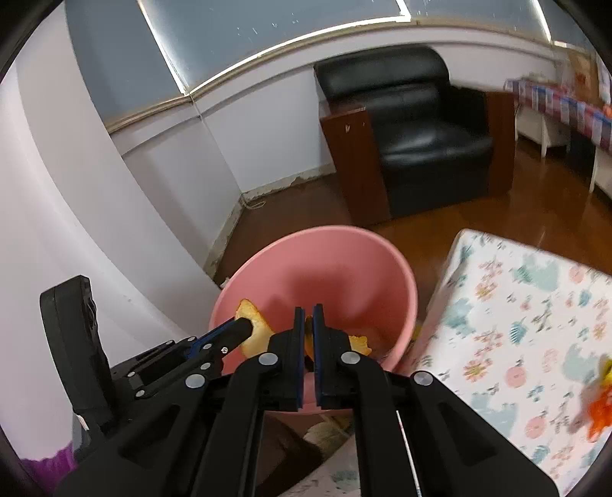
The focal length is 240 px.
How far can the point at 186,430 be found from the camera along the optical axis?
0.04m

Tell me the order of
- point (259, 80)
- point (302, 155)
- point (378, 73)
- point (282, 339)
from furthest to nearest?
point (302, 155)
point (259, 80)
point (378, 73)
point (282, 339)

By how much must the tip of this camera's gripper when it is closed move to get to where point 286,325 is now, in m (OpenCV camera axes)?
(-0.034, 0.079, 0.230)

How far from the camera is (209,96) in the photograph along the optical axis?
1243 mm

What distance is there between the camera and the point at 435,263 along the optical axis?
0.81m

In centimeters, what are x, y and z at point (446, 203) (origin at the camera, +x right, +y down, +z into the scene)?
(66.3, -23.2, 96.1)

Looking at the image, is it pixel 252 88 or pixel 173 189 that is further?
pixel 252 88

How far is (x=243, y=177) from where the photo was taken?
173.6cm

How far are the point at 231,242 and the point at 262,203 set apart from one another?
1.403 feet

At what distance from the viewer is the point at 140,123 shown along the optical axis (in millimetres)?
822

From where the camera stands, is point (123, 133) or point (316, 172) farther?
point (316, 172)

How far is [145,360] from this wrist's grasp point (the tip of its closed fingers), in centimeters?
13.9

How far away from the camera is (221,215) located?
59.21 inches

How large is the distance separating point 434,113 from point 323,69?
0.68m

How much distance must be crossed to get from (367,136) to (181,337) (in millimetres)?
1029

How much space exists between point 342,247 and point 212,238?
48.81 inches

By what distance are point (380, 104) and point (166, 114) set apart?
1.21m

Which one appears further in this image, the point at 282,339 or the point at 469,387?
the point at 469,387

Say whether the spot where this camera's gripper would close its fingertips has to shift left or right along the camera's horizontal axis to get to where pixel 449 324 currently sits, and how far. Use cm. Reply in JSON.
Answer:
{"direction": "right", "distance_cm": 13.0}

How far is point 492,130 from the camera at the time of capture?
2.207 ft

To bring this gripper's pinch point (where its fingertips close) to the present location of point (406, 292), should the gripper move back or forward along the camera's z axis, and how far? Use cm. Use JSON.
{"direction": "forward", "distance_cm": 7.2}

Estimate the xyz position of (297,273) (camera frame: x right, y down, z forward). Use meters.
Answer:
(-0.014, 0.030, 0.340)

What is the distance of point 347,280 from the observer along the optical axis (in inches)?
13.40

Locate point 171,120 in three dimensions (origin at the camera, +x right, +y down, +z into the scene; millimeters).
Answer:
(-800, -775, 1059)

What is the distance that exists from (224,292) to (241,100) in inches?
60.53

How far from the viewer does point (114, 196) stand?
1.737ft

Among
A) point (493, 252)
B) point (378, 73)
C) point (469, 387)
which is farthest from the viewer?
point (378, 73)
